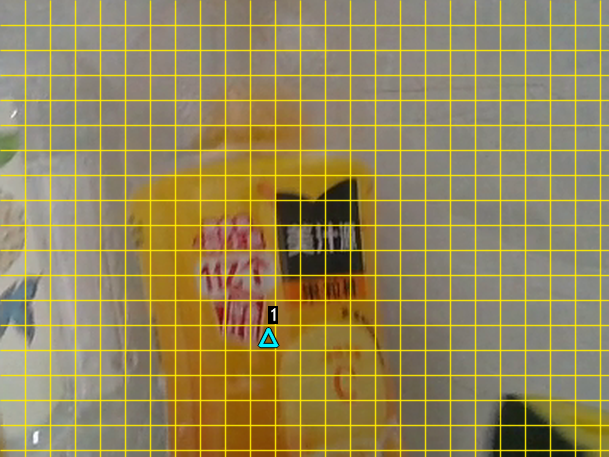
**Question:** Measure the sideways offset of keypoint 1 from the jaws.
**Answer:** 5mm right

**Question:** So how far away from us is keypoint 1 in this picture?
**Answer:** about 128mm

